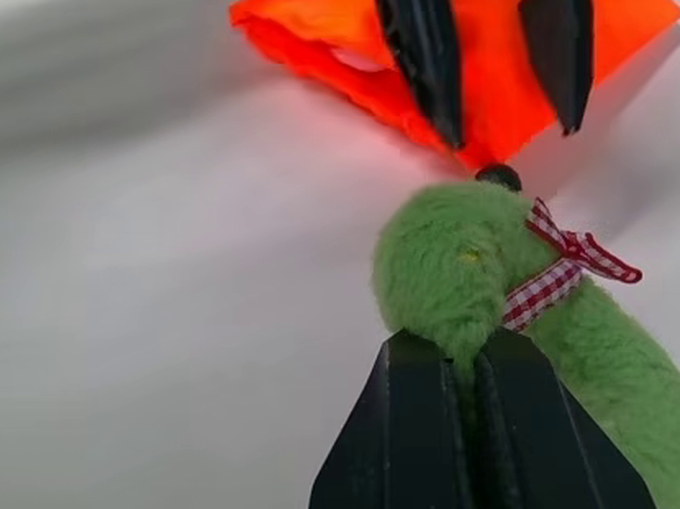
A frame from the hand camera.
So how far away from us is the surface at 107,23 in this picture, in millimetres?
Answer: 283 millimetres
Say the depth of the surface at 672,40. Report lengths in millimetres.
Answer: 338 millimetres
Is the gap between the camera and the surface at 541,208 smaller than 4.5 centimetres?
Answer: no
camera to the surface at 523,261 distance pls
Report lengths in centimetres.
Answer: 10.5 centimetres
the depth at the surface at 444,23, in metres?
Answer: 0.189 metres
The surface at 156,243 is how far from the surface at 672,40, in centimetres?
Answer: 28.7 centimetres
